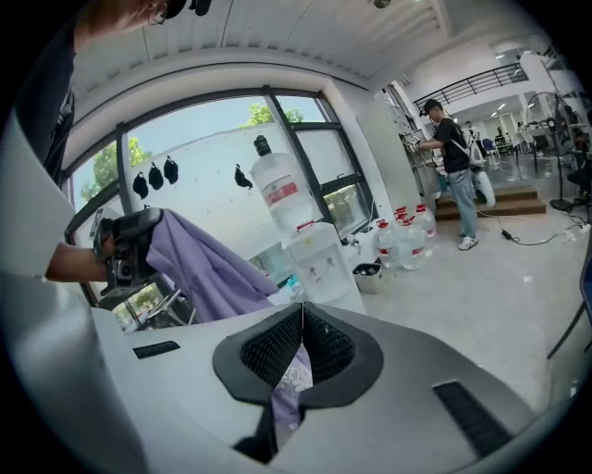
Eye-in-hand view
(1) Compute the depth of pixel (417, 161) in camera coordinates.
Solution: 136.9 centimeters.
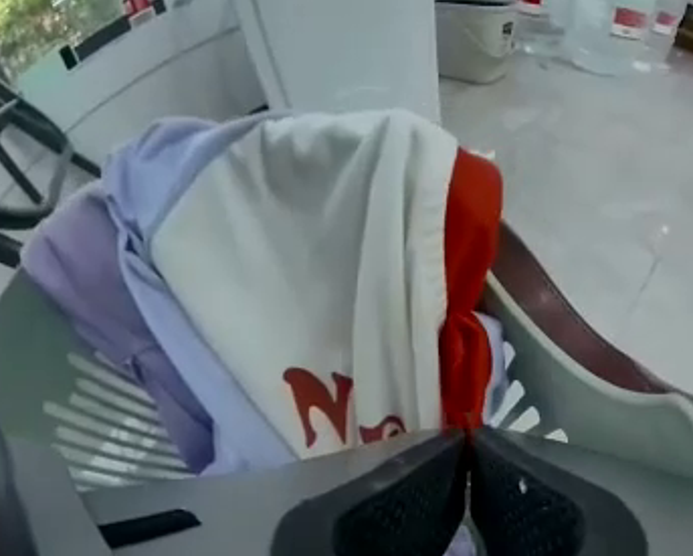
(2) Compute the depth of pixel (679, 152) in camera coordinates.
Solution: 39.9 centimeters.
